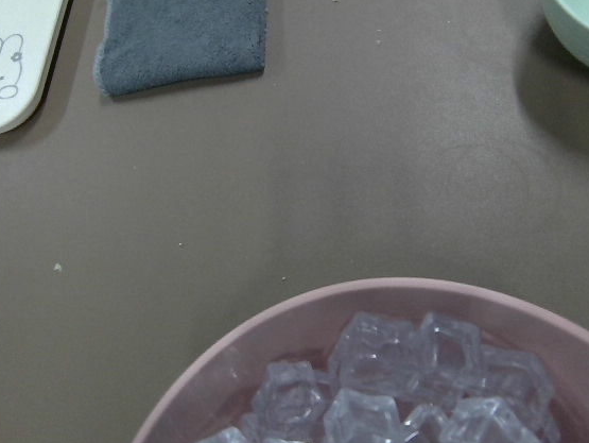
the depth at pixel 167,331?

Approx. 286 millimetres

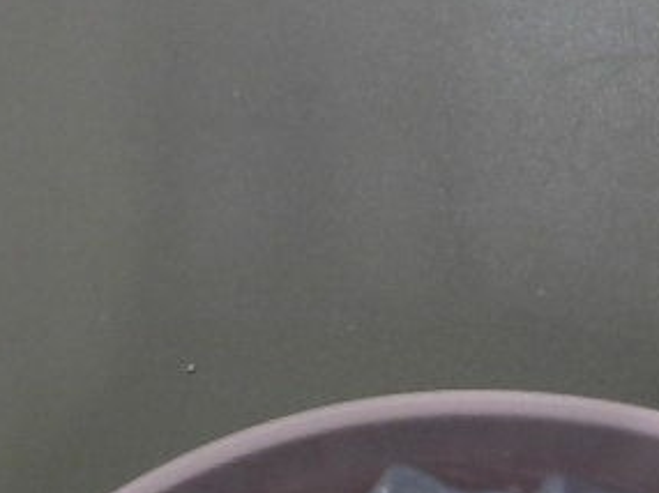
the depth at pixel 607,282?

Approx. 250 millimetres

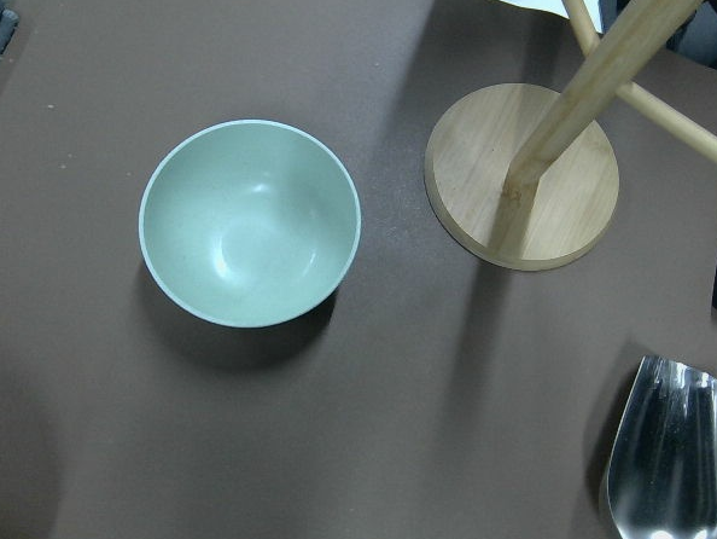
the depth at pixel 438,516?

Approx. 359 millimetres

